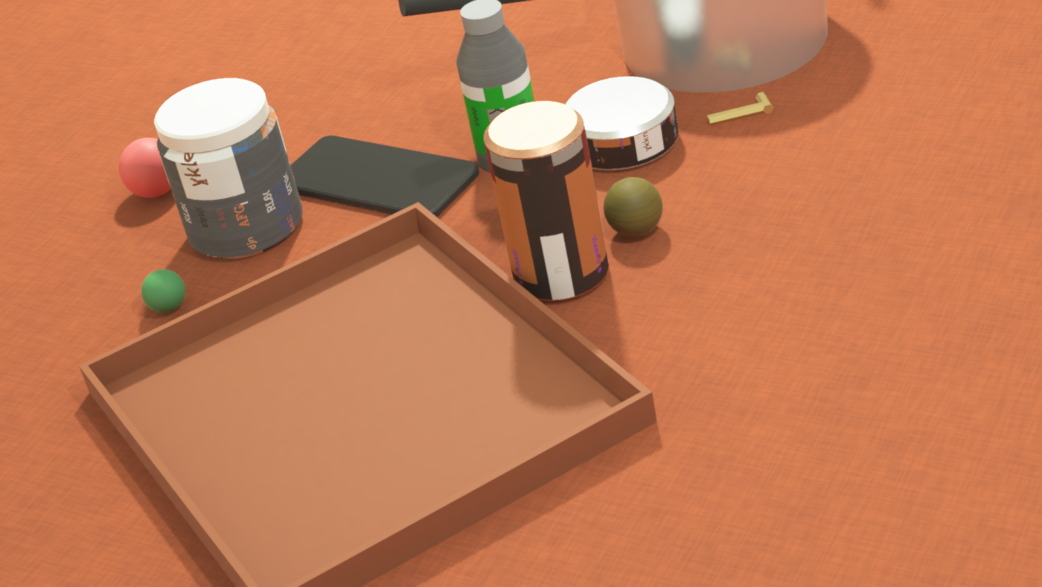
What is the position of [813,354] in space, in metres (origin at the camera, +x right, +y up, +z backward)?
(0.183, -0.038, -1.169)

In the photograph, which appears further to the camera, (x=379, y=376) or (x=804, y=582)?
(x=379, y=376)

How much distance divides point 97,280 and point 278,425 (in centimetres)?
25.6

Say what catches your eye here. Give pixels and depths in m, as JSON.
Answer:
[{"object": "phone", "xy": [380, 176], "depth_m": 1.413}, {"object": "tray", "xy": [362, 405], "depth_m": 1.200}]

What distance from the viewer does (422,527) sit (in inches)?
42.37

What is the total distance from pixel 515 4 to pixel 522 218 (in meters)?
0.448

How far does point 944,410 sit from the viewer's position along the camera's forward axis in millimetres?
1107

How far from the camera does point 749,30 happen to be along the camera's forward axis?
1.412 metres

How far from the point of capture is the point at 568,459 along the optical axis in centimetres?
111.6

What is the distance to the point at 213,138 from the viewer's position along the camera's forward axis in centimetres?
130.7

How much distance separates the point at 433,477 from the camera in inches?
44.58

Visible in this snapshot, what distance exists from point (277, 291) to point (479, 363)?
6.95 inches

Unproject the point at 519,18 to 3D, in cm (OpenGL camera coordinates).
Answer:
(-0.2, 23.5, -159.7)

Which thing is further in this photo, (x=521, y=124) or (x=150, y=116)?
(x=150, y=116)

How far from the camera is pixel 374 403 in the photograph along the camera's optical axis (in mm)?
1200

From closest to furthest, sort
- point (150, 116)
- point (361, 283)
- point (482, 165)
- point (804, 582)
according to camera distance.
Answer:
1. point (804, 582)
2. point (361, 283)
3. point (482, 165)
4. point (150, 116)

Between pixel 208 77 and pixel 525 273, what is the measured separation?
48.1cm

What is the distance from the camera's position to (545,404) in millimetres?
1170
